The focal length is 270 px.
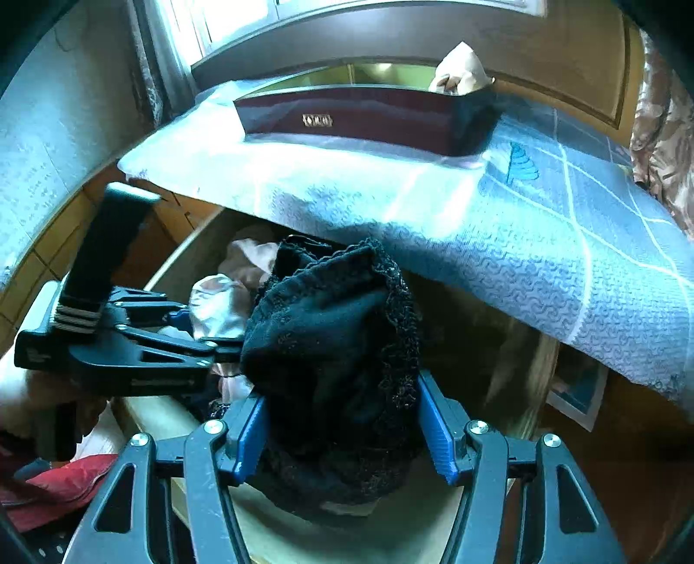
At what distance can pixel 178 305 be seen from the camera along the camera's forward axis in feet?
0.602

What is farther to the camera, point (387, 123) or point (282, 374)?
point (387, 123)

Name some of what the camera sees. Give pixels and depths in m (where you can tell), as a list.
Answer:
- dark red box (360, 121): 0.197 m
- white cloth (217, 309): 0.185 m
- red fabric (65, 482)
- blue patterned cloth (521, 242): 0.105 m
- black lace garment (338, 330)
- beige cloth (460, 69)

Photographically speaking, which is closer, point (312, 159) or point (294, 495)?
point (294, 495)

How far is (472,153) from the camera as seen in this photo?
17.5cm

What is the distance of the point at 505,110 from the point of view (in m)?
0.249

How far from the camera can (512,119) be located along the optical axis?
0.229 metres

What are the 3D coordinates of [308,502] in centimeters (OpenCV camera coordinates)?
(-1.8, 9.7, 10.3)

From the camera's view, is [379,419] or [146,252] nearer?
[379,419]

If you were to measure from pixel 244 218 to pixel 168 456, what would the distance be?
0.790 feet

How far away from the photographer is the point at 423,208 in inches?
5.04

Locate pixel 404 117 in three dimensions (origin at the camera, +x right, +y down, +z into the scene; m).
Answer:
(0.047, -0.148, 0.175)

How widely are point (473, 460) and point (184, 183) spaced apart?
1.093ft

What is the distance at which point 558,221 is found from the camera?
0.112 meters

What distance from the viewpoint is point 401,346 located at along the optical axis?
100mm

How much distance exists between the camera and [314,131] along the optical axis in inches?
8.98

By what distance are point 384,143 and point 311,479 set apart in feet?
0.795

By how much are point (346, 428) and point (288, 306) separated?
0.055m
